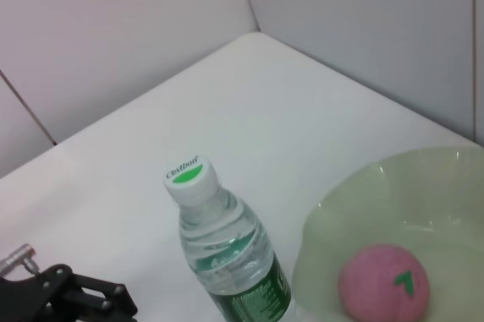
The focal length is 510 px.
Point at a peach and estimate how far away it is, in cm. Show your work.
Position in the image: (385, 286)
Opposite edges: (338, 287), (429, 287)
Size in pixels = 429 − 338 = 91 px
True size ≈ 6.6 cm
Distance = focal length × true size ÷ size in pixels = 510 × 6.6 ÷ 91 = 37.0 cm
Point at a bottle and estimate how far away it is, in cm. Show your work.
Position in the image: (229, 254)
Opposite edges: (193, 271), (267, 232)
Size in pixels = √((267 − 193)² + (271 − 232)²) = 84 px
True size ≈ 5.8 cm
Distance = focal length × true size ÷ size in pixels = 510 × 5.8 ÷ 84 = 35.2 cm
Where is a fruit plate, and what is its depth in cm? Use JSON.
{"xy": [474, 187], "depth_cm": 42.8}
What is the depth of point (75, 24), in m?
0.680
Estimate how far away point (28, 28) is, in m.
0.658
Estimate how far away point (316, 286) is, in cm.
39.5
